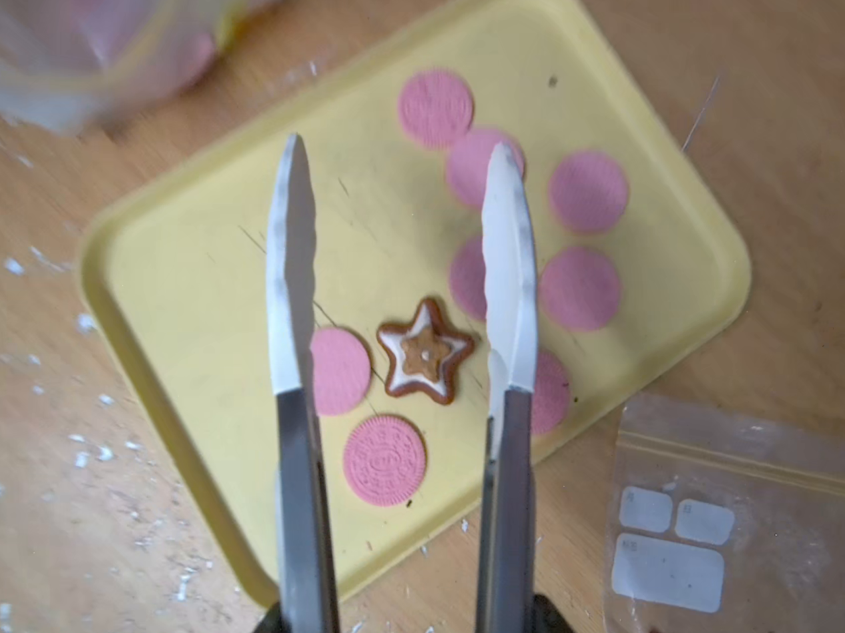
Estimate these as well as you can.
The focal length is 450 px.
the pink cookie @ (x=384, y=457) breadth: 42 mm
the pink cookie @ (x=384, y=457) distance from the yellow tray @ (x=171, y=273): 147 mm
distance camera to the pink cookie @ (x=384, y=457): 229 mm
